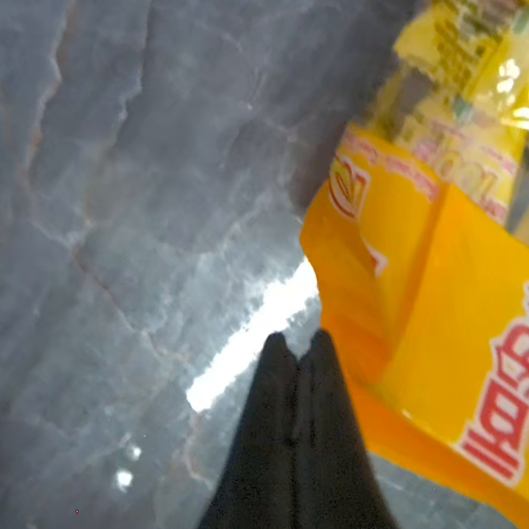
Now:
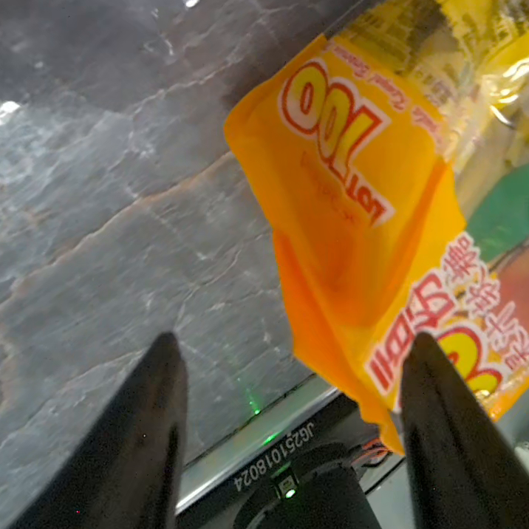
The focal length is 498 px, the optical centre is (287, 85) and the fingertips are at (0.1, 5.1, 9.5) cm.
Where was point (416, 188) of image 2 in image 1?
[411, 232]
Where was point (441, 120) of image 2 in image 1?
[413, 158]
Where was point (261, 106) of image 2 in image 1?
[325, 208]
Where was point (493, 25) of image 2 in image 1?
[462, 49]
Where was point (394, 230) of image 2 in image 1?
[394, 280]
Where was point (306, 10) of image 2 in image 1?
[329, 113]
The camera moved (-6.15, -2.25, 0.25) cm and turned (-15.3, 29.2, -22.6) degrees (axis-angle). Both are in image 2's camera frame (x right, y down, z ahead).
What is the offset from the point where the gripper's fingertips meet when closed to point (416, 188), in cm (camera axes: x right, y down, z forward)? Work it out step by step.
Same point in image 1: (411, 232)
Lens distortion: small
With the camera's turn undone = (411, 232) rotated by (15.3, -29.2, 22.6) degrees = (117, 82)
Shift in x = 117 - 416 = -299 px
Pixels from centre = 117 - 287 = -170 px
Depth = (focal length * move right - pixels from centre * move ahead) / shift = (498 * (-6.15) - (-170) * 0.25) / (-299) = (-3062.7 - (-42.5)) / (-299) = -3020.2 / (-299) = 10.1 cm
Right of the camera ~ 2.6 cm
Down from the camera ~ 1.9 cm
Offset = (right, down, depth) - fingertips = (2.6, 1.9, 10.1) - (0.1, 5.1, 9.5) = (2.5, -3.2, 0.6) cm
Between the fingers? no
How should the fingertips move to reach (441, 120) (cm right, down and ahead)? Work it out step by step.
Same point in image 1: (413, 158)
Lens distortion: small
With the camera's turn undone = (413, 158) rotated by (15.3, -29.2, 22.6) degrees = (147, 17)
Shift in x = 147 - 441 = -294 px
Pixels from centre = 147 - 287 = -140 px
Depth = (focal length * move right - pixels from centre * move ahead) / shift = (498 * (-6.15) - (-140) * 0.25) / (-294) = (-3062.7 - (-35)) / (-294) = -3027.7 / (-294) = 10.3 cm
Right of the camera = (x - centre x) * depth / focal length = (441 - 287) * 10.3 / 498 = 3.2 cm
Down from the camera = (y - centre y) * depth / focal length = (120 - 85) * 10.3 / 498 = 0.7 cm
Offset = (right, down, depth) - fingertips = (3.2, 0.7, 10.3) - (0.1, 5.1, 9.5) = (3.1, -4.4, 0.8) cm
Between the fingers? no
